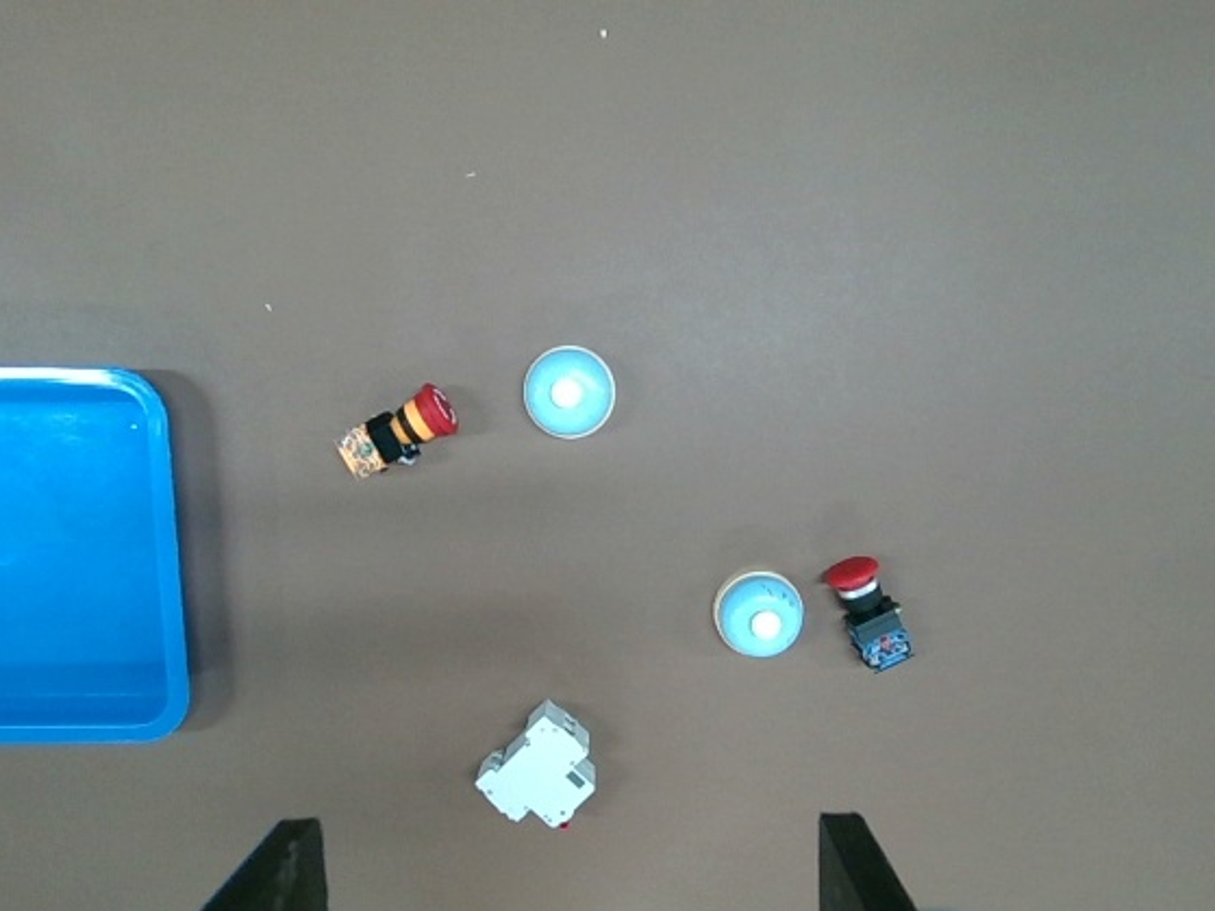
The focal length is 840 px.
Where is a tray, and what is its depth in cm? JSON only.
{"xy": [53, 577], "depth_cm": 60.4}
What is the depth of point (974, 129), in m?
0.572
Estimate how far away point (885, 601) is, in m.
0.600
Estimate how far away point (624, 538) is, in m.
0.611
